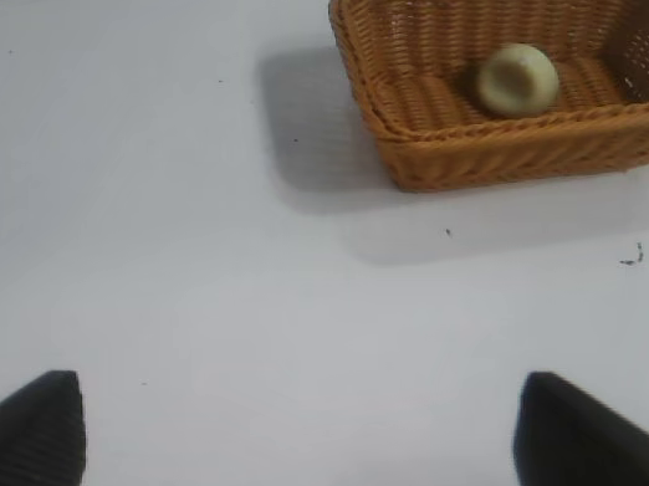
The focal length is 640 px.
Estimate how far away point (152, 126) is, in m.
0.508
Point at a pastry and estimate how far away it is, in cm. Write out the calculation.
Location: (516, 81)
Edges: (475, 80), (558, 80)
Span in the image = 558 - 475 = 83 px
Physical span ≈ 6.0 cm
Depth = focal length * physical span / span in the image = 640 * 6.0 / 83 = 46.3 cm
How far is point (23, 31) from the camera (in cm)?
58.6
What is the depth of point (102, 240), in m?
0.440
